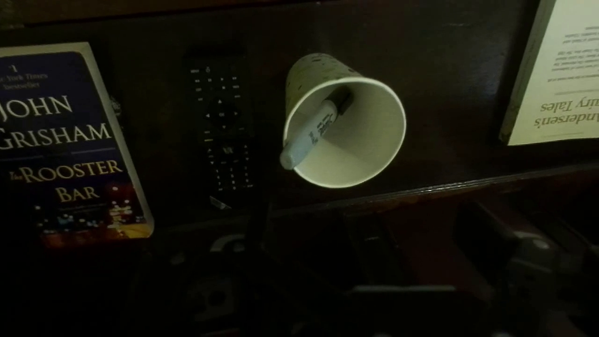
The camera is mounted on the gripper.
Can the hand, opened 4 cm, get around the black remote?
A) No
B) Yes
A)
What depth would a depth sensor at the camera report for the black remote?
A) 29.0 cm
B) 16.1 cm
A)
